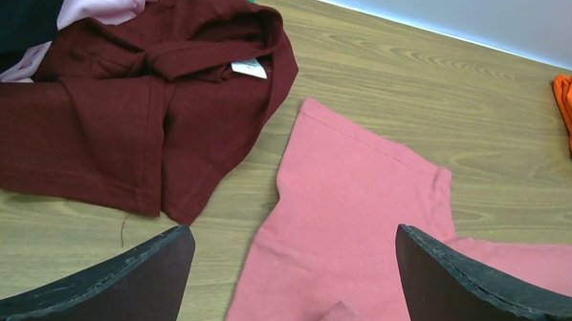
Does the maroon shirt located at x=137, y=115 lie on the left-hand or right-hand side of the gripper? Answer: left
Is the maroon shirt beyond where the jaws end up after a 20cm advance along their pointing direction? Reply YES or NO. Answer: NO
